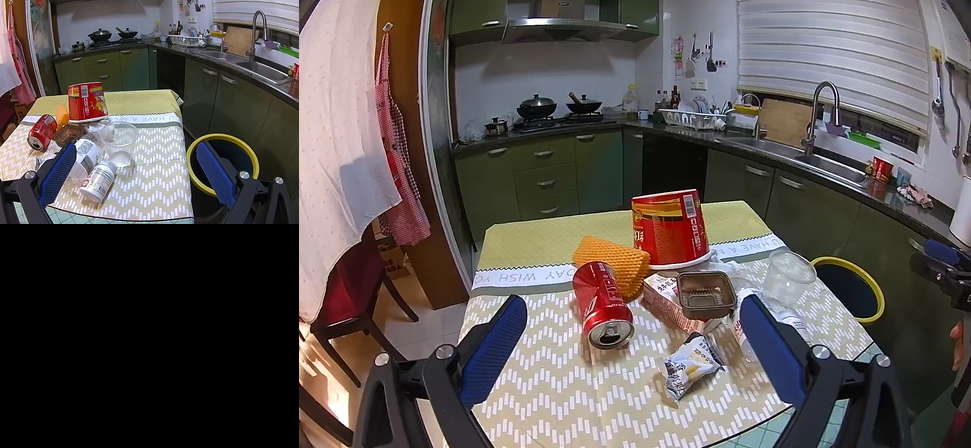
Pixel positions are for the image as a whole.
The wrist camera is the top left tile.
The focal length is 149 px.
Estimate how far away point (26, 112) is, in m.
1.715
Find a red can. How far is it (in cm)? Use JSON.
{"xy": [42, 128], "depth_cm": 36.2}
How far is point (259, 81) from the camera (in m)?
0.527
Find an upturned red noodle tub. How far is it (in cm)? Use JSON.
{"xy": [86, 102], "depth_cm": 39.5}
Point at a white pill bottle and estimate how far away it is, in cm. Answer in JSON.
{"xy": [100, 179], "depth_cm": 23.7}
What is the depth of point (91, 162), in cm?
27.2
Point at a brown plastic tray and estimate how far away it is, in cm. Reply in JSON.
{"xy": [68, 134], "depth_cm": 36.3}
